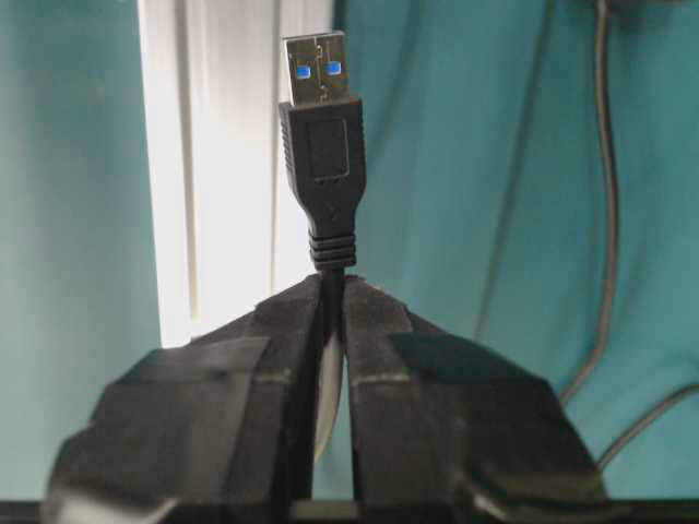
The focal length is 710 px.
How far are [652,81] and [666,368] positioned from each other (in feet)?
0.553

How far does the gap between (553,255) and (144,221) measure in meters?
0.181

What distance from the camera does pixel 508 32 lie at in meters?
0.267

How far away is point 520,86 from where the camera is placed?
0.279m

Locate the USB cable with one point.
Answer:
(320, 165)

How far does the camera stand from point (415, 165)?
0.944ft

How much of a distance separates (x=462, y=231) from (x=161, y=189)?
13.1 cm

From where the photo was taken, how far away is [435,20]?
0.850ft

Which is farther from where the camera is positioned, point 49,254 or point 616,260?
point 616,260

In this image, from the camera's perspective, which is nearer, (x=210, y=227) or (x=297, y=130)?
(x=297, y=130)

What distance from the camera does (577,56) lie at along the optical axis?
27.8cm

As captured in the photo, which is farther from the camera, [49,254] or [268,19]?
[49,254]

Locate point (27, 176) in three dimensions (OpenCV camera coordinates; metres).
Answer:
(-0.115, -0.035, 0.257)

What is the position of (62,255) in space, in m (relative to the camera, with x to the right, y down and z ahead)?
(-0.109, -0.006, 0.275)

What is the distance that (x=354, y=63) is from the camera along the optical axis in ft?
0.856

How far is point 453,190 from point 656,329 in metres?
0.149

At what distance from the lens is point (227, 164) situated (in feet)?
0.808

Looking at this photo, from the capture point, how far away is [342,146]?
5.94 inches
